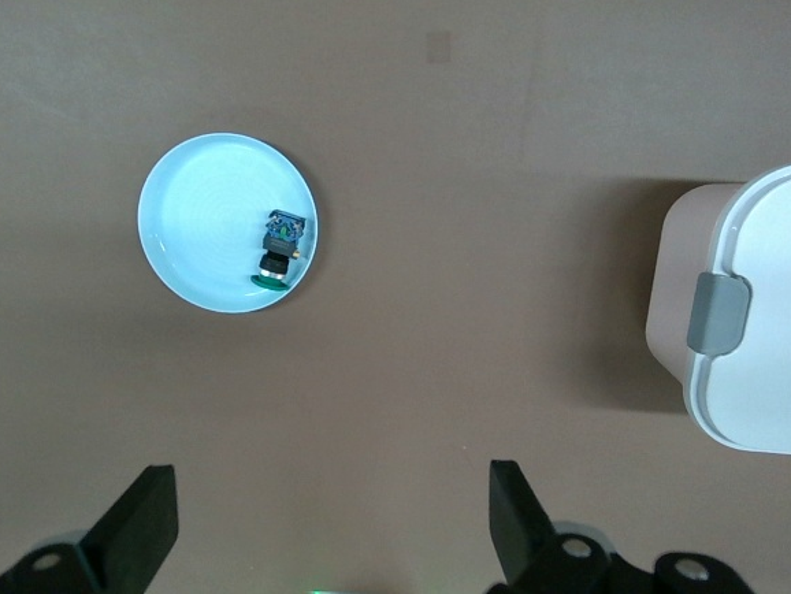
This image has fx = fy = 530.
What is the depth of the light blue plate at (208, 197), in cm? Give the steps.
True span ≈ 18.4 cm
Edges: (162, 157), (293, 288)
Apparent span = √((293 - 162)² + (288 - 157)²) = 185 px
Distance = focal length · true span / apparent span = 530 · 18.4 / 185 = 52.7 cm
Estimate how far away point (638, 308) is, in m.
0.563
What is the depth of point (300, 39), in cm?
51.2
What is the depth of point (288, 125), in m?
0.531
